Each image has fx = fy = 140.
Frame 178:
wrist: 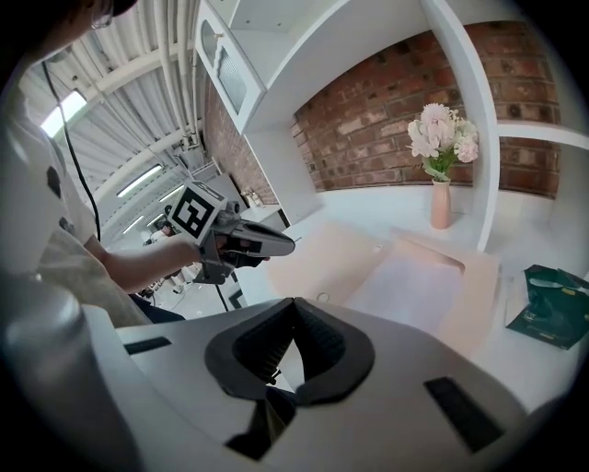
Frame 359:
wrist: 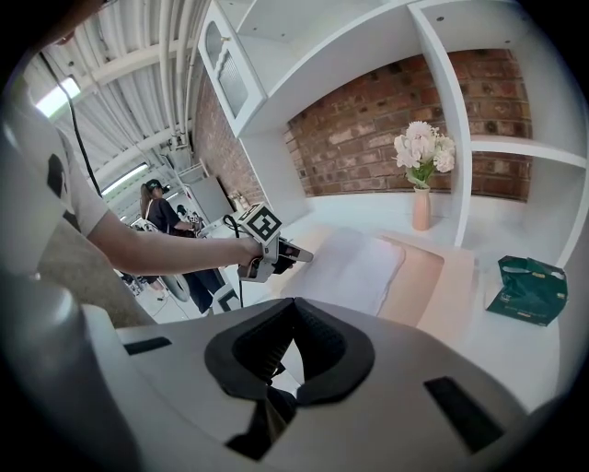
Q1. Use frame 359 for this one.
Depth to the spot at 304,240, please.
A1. The range from the camera to the spot at 304,240 is 53.9 centimetres.

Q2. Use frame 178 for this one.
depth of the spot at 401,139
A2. The camera depth at the spot at 401,139 is 35.5 centimetres.

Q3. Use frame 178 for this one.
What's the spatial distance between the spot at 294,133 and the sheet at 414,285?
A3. The Euclidean distance from the spot at 294,133 to the sheet at 414,285 measures 88.2 centimetres.

